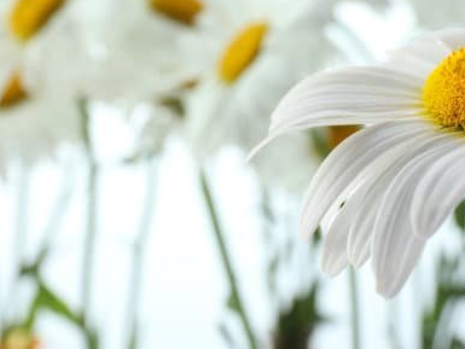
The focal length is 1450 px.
- what depth is the thin green stalk at (88,219) at
Use millimeters. A rough figure will do. Leave out the unit.
= 378
